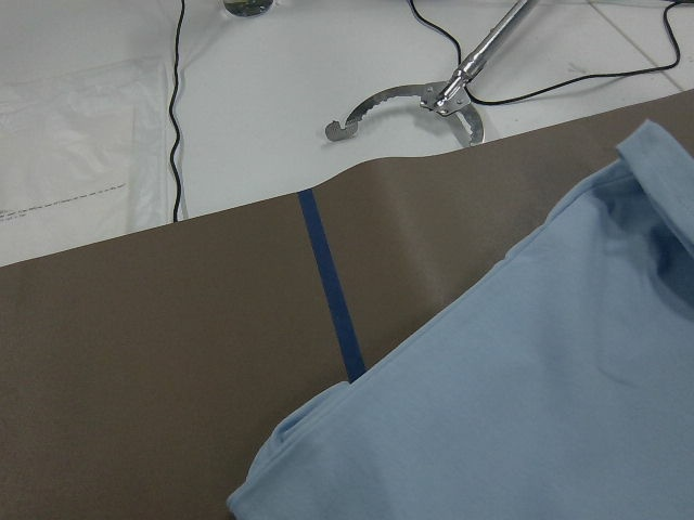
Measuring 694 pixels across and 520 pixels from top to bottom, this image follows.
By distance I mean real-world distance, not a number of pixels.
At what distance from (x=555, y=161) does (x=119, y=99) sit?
1.649 ft

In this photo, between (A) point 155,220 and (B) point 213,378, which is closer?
(B) point 213,378

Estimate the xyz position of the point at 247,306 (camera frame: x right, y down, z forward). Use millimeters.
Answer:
(-59, 26, 299)

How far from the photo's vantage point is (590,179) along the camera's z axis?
0.296 metres

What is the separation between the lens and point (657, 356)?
258mm

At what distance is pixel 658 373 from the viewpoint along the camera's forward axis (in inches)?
9.93

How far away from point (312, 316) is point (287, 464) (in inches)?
3.48

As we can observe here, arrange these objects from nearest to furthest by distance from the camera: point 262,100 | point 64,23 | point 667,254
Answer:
point 667,254 → point 262,100 → point 64,23

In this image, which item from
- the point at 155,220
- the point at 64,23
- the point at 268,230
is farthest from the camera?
the point at 64,23

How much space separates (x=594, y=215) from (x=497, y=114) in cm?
27.0

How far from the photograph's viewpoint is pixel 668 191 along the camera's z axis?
0.892 feet

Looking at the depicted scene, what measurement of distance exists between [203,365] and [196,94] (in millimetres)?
414

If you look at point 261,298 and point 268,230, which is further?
point 268,230

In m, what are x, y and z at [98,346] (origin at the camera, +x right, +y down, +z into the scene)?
(-0.145, 0.048, 0.293)

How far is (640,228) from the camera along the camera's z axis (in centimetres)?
28.9

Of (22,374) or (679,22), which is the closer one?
(22,374)

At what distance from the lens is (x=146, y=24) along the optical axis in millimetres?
686

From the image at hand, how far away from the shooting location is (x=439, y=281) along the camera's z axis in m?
0.295

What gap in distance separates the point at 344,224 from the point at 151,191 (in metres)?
0.274

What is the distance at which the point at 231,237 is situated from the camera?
12.95 inches

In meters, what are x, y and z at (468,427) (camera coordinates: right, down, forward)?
(0.058, 0.078, 0.240)

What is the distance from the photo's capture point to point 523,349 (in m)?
0.264

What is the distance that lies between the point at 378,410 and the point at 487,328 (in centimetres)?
7.2
